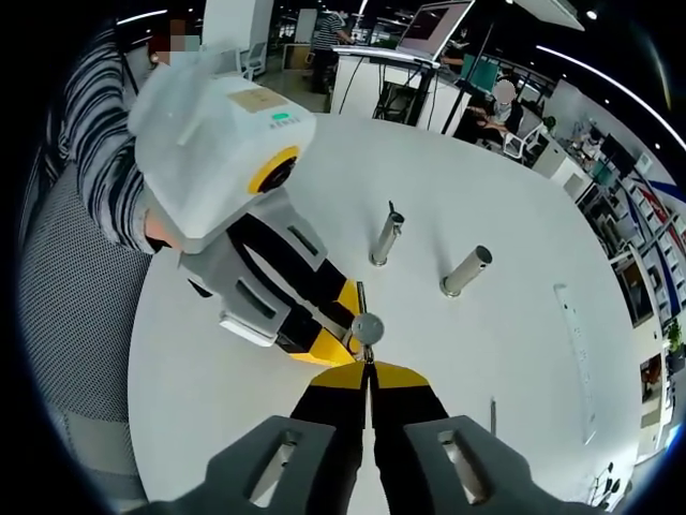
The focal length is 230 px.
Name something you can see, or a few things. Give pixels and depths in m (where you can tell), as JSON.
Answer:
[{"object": "upright metal pin", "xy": [368, 326], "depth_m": 0.127}, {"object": "loose cotter pin", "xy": [493, 412], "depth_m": 0.157}, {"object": "white power strip", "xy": [575, 344]}]

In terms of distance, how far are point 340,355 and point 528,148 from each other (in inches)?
142.84

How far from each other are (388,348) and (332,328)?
0.166 feet

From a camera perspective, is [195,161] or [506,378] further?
[506,378]

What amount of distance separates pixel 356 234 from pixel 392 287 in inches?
2.79

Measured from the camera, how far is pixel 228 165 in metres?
0.054

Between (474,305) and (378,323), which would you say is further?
(474,305)

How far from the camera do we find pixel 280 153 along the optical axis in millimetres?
71

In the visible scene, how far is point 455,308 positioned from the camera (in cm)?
21.6

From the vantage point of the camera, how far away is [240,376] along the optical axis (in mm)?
147

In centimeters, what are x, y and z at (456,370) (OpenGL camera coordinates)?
(9.3, -10.1, -18.0)

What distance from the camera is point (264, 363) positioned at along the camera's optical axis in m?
0.158

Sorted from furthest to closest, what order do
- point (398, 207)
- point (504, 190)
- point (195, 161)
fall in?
point (504, 190) > point (398, 207) > point (195, 161)

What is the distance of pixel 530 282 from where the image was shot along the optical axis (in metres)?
0.260

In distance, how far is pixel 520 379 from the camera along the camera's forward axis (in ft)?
0.587

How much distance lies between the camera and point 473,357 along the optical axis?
0.189 meters

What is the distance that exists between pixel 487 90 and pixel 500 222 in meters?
1.518

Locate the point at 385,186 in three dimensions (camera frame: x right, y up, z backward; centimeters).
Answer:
(4.0, 10.7, -30.6)
